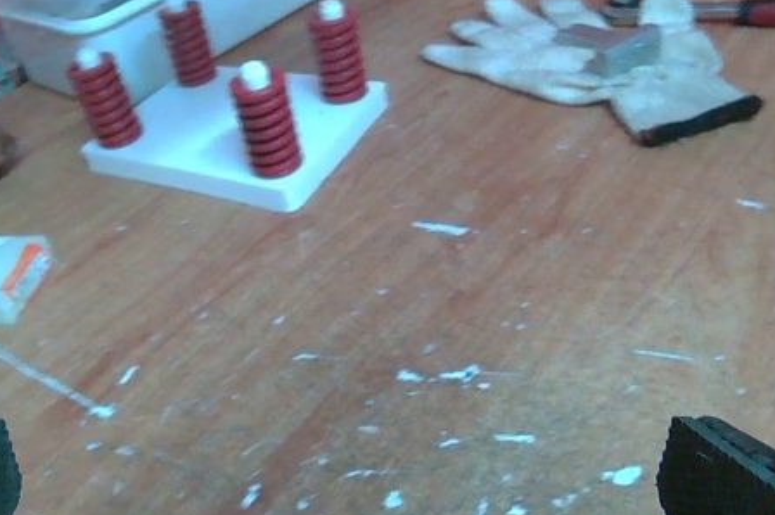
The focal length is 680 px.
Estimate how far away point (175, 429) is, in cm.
26.1
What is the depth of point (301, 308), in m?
0.301
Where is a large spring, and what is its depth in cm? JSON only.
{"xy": [96, 76], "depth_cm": 39.0}
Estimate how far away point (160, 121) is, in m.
0.437
